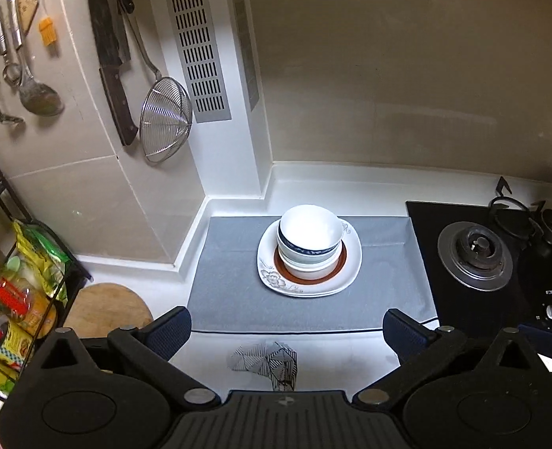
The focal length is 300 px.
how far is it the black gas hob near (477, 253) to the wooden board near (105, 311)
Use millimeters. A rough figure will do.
851 millimetres

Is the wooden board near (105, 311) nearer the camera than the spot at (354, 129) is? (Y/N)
Y

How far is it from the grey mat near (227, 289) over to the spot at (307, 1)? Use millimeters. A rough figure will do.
638 millimetres

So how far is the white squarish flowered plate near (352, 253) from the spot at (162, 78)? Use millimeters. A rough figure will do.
493 millimetres

